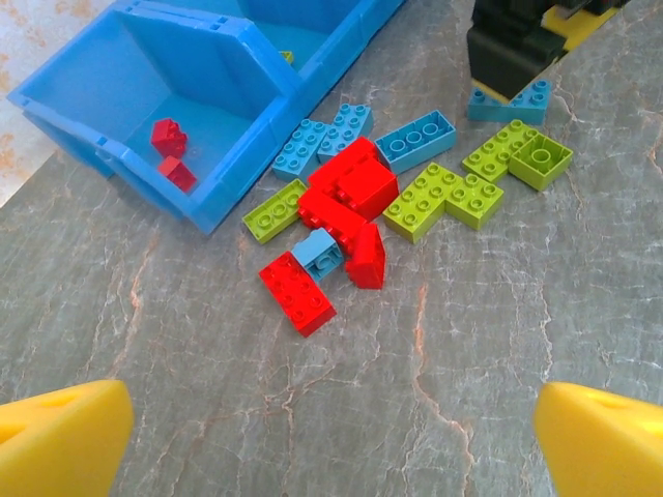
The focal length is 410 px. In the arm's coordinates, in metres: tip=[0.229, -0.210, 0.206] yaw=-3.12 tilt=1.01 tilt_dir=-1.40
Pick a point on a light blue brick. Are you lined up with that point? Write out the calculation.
Light blue brick: at (410, 145)
Going straight down, the gripper lands at: (405, 458)
Gap right in the picture: about 0.029 m
Gap up in the picture: about 0.241 m
Picture right, in the arm's axes = (cos(yaw), sin(yaw)) = (cos(-3.12), sin(-3.12)) = (-1.000, -0.022)
Picture up, in the arm's axes = (-sin(yaw), cos(yaw)) = (0.022, -1.000)
Move = gap right * picture right + gap up * picture up = 0.029 * (-1.000, -0.022) + 0.241 * (0.022, -1.000) = (-0.024, -0.242) m
Goal = tip + move = (0.229, -0.210) + (-0.024, -0.242) = (0.205, -0.452) m
Distance to move = sqrt((-0.024)^2 + (-0.242)^2) = 0.243 m
Lined up (within 0.02 m)? 0.243 >= 0.02, so no
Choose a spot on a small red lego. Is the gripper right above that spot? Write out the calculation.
Small red lego: at (303, 300)
Going straight down, the gripper lands at: (405, 458)
Gap right in the picture: about -0.065 m
Gap up in the picture: about 0.106 m
Picture right, in the arm's axes = (cos(yaw), sin(yaw)) = (cos(-3.12), sin(-3.12)) = (-1.000, -0.022)
Picture up, in the arm's axes = (-sin(yaw), cos(yaw)) = (0.022, -1.000)
Move = gap right * picture right + gap up * picture up = -0.065 * (-1.000, -0.022) + 0.106 * (0.022, -1.000) = (0.067, -0.105) m
Goal = tip + move = (0.229, -0.210) + (0.067, -0.105) = (0.296, -0.315) m
Distance to move = sqrt(0.067^2 + (-0.105)^2) = 0.125 m
Lined up (within 0.02 m)? 0.125 >= 0.02, so no
